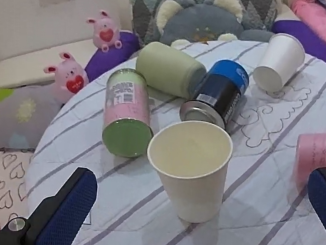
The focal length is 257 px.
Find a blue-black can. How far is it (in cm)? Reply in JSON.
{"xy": [219, 94], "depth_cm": 33.0}
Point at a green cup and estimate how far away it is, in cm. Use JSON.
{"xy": [168, 69], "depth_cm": 40.6}
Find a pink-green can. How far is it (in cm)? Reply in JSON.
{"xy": [127, 114], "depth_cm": 30.4}
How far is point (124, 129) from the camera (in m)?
0.303
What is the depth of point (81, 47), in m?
1.341
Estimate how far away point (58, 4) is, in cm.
126.8
